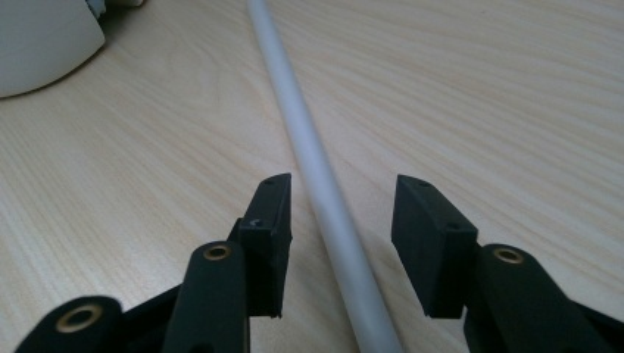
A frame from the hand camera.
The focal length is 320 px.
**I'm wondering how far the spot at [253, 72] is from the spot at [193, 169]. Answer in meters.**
~0.07 m

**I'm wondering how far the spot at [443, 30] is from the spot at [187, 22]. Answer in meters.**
~0.16 m

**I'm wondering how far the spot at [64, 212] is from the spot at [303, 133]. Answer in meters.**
~0.11 m

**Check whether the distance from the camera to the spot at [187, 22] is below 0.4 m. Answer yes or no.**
yes

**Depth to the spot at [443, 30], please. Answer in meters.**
The camera is 0.18 m from the spot at [443, 30].

